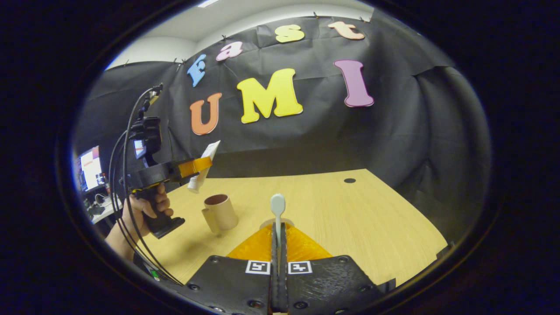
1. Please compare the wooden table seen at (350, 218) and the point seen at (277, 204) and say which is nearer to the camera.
The point seen at (277, 204).
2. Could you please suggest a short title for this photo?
Two grippers at a wooden table
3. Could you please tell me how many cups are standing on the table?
There is one cup on the table.
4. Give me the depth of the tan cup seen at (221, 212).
30.2 cm.
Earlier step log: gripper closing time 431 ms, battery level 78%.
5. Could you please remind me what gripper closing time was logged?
431 ms
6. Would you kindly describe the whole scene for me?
A fisheye view shows a light wooden table with a tan cup on it, in front of a black backdrop decorated with colourful letters. A gripper at the bottom holds a slim, pale object upright, while a hand at the left holds another gripper with a white item in its jaws.
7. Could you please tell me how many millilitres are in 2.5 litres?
2,500 millilitres
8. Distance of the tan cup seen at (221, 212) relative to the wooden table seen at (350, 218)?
32.6 cm.
